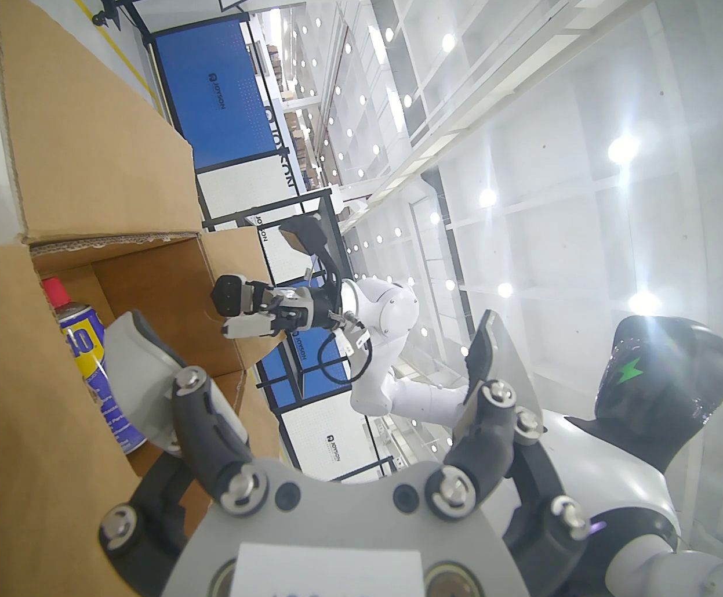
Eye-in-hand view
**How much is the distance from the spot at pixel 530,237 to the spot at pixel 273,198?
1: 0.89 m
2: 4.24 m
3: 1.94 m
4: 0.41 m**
2

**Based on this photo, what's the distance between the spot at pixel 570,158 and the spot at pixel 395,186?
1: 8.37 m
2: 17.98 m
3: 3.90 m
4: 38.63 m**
3

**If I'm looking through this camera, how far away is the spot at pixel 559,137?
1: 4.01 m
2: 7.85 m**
1

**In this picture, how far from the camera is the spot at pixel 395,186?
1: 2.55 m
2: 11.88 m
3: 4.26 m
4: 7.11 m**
4

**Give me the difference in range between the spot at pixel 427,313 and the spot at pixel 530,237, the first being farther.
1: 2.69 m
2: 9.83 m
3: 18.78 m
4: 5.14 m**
1

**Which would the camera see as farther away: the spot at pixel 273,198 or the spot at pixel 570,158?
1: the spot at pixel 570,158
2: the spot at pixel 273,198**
1

